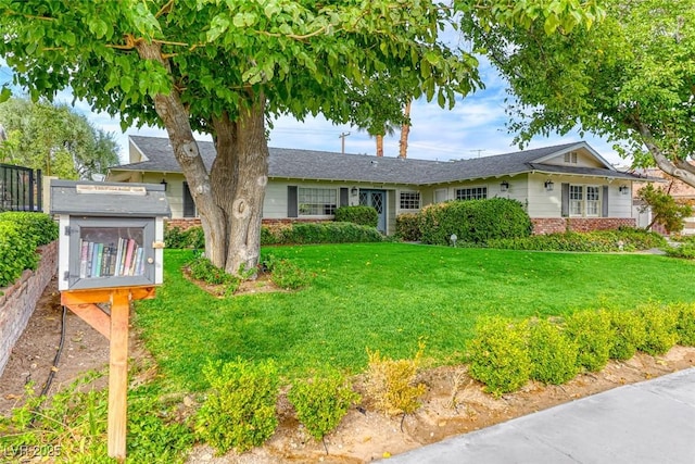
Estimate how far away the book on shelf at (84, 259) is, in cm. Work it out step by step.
Edges: (85, 241), (82, 278)
True span ~ 19.8 cm
Span in pixels = sqrt((85 - 82)**2 + (278 - 241)**2) = 37 px
Focal length ~ 410 px
Depth = focal length * true span / span in pixels = 410 * 19.8 / 37 = 219.4 cm
